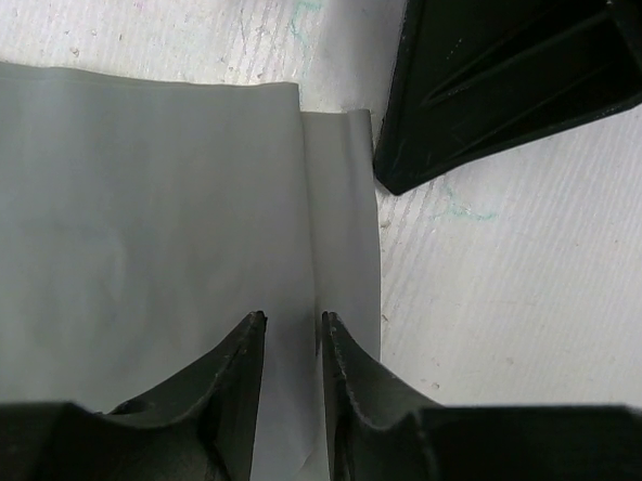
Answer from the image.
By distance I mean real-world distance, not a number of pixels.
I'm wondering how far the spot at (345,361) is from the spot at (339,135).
9 cm.
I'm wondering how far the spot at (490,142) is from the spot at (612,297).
10 cm.
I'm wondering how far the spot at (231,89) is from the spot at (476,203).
10 cm.
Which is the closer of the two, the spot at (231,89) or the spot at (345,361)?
The spot at (345,361).
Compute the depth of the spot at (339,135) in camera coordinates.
15 cm.
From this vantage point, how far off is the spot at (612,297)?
17 cm.
